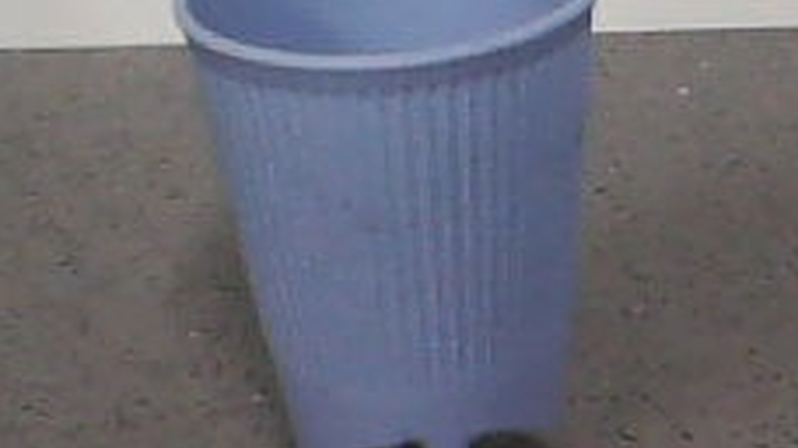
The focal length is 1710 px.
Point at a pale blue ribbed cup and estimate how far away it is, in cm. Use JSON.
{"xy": [393, 194], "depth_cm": 30.4}
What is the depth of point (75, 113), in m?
0.547
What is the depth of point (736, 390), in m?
0.385
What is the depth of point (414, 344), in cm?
32.3
